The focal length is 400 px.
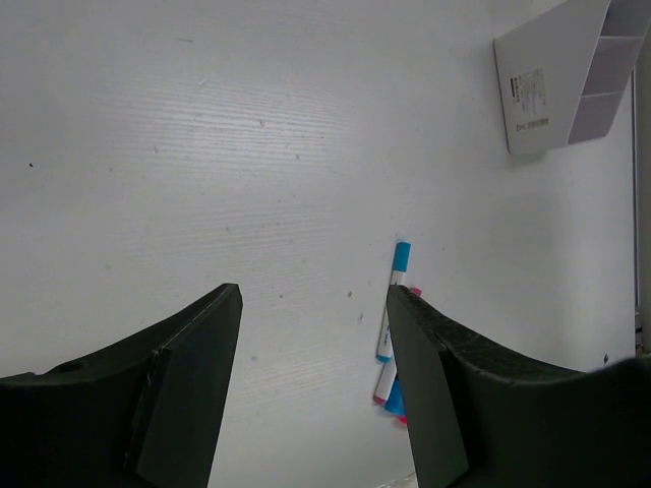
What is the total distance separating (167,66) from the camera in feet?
0.960

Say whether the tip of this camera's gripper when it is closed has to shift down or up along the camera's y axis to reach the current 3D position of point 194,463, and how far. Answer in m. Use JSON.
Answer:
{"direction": "down", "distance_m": 0.037}

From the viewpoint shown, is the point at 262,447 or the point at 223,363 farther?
the point at 262,447

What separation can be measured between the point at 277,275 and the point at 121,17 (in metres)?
0.221

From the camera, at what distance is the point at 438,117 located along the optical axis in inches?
16.89

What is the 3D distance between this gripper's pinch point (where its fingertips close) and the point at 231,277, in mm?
187

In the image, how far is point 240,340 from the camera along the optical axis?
327 millimetres

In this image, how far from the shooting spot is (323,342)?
0.367 m

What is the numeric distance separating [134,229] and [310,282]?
0.150 metres

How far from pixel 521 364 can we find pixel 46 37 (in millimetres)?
327

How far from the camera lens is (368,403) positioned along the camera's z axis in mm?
395

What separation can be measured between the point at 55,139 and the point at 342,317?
264mm

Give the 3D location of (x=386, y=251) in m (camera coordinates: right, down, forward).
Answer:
(0.058, 0.002, 0.399)

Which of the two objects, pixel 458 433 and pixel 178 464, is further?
pixel 178 464

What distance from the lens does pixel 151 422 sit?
2.96 inches

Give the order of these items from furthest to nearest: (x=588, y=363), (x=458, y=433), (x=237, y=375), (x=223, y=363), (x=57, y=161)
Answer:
(x=588, y=363)
(x=237, y=375)
(x=57, y=161)
(x=223, y=363)
(x=458, y=433)

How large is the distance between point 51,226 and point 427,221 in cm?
33.3

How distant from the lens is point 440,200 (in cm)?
43.5

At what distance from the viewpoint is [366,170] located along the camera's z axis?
0.384 meters

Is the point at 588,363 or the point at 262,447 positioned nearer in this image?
the point at 262,447

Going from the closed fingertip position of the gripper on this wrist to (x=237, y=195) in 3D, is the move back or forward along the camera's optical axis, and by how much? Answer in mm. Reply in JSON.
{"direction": "forward", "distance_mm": 173}

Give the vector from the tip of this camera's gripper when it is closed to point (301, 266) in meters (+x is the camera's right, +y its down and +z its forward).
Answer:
(-0.018, -0.001, 0.203)

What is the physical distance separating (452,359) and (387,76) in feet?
1.218

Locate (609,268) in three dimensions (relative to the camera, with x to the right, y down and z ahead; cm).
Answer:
(44.5, 3.0, 62.2)

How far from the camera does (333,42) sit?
0.362 m

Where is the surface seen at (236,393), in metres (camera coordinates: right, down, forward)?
(-0.076, 0.119, 0.327)

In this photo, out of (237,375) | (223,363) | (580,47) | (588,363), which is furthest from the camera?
(588,363)
